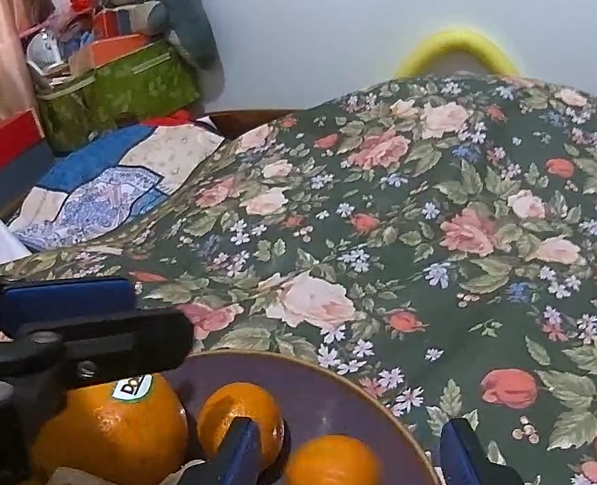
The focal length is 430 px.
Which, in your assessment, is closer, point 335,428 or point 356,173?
point 335,428

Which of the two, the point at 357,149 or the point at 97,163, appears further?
the point at 97,163

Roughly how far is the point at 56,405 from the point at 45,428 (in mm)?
77

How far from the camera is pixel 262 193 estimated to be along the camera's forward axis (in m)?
0.42

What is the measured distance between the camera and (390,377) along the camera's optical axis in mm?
199

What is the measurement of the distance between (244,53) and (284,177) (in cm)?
123.9

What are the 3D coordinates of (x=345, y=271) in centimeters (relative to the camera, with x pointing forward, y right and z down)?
(29.0, 3.2, 2.0)

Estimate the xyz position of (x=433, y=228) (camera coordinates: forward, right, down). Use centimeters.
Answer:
(32.1, 10.4, -1.3)

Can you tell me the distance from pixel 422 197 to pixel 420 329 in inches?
5.82

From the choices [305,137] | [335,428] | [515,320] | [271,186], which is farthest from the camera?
[305,137]

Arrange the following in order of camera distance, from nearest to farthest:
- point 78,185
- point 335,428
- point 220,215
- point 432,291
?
1. point 335,428
2. point 432,291
3. point 220,215
4. point 78,185

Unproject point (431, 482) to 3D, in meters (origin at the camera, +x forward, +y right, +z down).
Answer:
(0.128, 0.046, 0.084)

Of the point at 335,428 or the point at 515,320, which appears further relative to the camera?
the point at 515,320

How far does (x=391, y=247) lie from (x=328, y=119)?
0.25 m

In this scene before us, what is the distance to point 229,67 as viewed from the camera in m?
1.54

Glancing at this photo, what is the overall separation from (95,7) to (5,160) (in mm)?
945

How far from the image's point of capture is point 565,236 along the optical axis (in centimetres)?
28.3

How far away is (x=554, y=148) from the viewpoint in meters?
0.36

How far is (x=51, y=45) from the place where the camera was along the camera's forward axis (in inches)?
56.34

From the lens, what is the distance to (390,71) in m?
1.29

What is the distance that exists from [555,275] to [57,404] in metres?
0.27

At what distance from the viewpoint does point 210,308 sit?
10.69 inches

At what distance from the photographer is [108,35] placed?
1.31 meters
